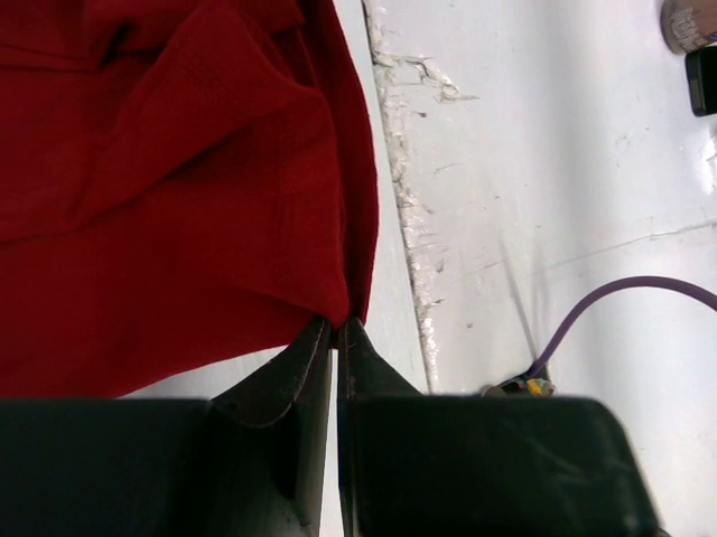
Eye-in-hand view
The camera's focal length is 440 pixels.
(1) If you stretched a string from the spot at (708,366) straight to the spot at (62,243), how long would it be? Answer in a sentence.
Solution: They're about 25.9 inches apart.
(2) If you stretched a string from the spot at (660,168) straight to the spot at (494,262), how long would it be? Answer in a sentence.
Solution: They're about 10.6 inches apart.
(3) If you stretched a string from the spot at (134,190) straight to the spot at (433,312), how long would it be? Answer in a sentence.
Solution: They're about 8.1 inches apart.
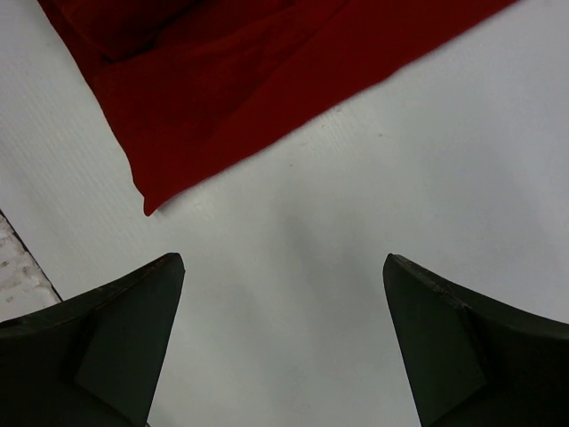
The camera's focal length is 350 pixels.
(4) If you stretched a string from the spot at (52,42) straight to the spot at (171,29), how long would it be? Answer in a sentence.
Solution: They're about 3.5 inches apart.
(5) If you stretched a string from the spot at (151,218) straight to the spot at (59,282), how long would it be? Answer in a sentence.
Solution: They're about 3.8 inches apart.
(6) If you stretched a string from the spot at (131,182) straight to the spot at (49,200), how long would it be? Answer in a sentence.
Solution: They're about 2.7 inches apart.
